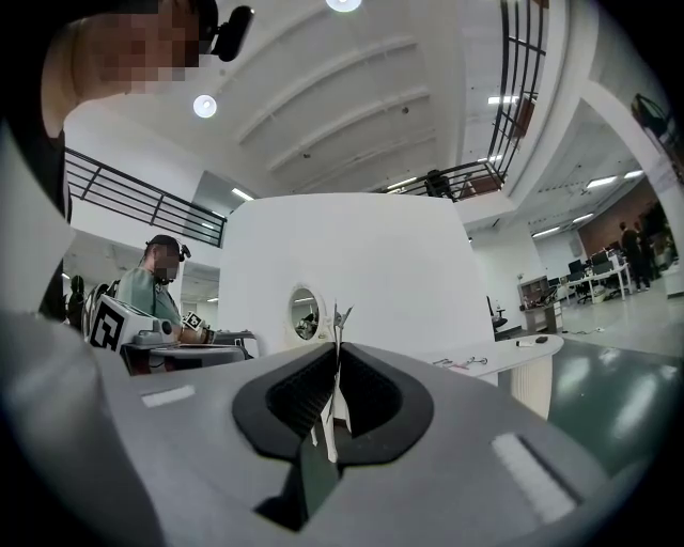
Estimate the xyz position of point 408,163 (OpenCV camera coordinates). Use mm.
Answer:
(2515, -3972, 5158)

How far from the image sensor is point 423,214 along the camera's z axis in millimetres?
1387

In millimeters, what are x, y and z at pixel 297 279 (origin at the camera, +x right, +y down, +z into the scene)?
(-530, 114, 1904)

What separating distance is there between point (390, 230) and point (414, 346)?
1.08 meters

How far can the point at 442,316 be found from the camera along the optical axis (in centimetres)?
115.2

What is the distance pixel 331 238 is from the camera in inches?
70.78

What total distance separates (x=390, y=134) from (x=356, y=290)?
539.3 centimetres

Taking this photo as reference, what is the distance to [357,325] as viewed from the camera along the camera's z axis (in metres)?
1.47

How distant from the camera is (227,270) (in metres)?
2.82

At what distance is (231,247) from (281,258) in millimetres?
1683

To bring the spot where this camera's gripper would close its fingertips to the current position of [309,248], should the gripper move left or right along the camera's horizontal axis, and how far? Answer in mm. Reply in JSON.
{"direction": "left", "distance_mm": 382}

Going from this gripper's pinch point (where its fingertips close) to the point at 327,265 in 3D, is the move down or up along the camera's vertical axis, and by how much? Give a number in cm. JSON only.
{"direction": "up", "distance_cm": 10.2}

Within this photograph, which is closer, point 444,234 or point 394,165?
point 444,234

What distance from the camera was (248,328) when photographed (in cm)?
217.6

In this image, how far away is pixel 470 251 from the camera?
1.14 metres

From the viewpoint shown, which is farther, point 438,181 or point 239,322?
point 438,181

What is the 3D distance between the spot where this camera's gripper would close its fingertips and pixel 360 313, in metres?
1.43

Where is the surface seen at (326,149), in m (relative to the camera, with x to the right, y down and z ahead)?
(-0.493, -3.963, 4.554)

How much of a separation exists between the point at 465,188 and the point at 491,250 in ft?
5.62

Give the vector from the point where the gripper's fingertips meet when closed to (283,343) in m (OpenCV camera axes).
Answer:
(-0.688, 0.832, 1.677)

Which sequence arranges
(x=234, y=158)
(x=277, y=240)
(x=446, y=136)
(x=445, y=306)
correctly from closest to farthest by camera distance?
(x=445, y=306) < (x=277, y=240) < (x=446, y=136) < (x=234, y=158)

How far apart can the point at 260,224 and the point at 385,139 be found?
480.3 cm

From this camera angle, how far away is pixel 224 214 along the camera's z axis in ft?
18.82

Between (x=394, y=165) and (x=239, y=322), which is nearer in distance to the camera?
(x=239, y=322)

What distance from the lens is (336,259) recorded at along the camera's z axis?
5.637ft

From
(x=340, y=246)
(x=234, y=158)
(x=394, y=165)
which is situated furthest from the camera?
(x=394, y=165)

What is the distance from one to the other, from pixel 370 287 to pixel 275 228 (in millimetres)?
1732
